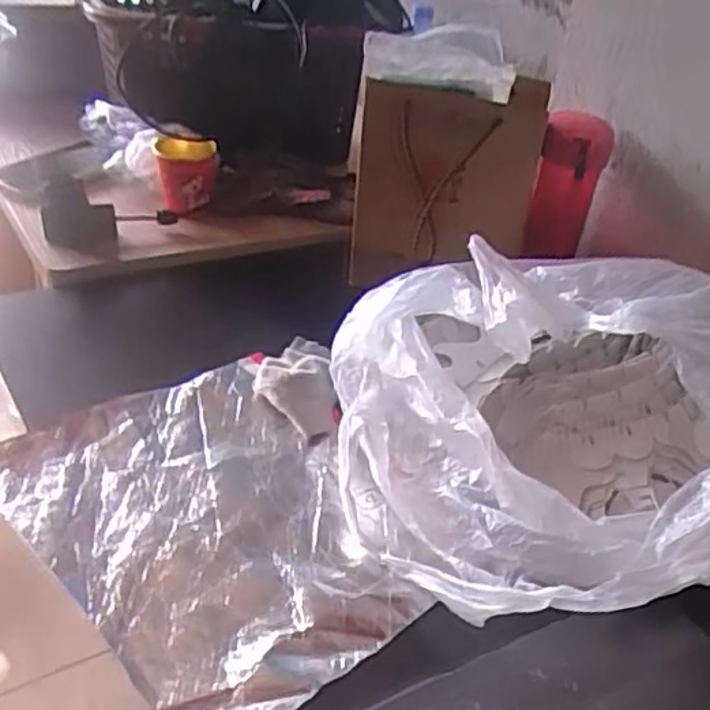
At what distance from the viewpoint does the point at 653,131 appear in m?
0.78

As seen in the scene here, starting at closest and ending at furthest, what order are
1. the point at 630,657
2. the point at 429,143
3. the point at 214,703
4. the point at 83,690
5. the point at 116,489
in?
the point at 214,703 < the point at 630,657 < the point at 116,489 < the point at 429,143 < the point at 83,690

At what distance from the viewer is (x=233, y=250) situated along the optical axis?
88.6 cm

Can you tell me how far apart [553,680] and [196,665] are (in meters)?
0.21

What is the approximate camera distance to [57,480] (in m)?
0.57

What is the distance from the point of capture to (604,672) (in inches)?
18.28

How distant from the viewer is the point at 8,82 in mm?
1166

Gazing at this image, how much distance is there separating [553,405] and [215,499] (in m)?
0.26

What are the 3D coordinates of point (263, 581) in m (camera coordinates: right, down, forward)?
(-0.058, 0.147, 0.504)

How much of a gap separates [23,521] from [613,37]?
725mm

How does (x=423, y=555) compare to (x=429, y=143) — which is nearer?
(x=423, y=555)

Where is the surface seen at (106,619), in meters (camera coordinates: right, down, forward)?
(-0.146, 0.159, 0.474)

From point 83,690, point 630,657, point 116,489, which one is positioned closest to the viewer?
point 630,657

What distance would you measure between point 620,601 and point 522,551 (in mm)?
72

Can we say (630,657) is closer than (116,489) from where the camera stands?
Yes

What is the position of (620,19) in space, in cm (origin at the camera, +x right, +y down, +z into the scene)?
(28.2, -35.3, 81.1)

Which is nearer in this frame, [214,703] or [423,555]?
[214,703]

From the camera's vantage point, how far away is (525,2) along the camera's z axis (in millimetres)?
1042

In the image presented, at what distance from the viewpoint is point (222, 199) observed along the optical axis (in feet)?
3.09

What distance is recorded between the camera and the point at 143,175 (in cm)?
94.2

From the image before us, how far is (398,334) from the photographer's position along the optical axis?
0.64 meters

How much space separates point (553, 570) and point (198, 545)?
237mm

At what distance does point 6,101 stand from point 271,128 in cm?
36.9
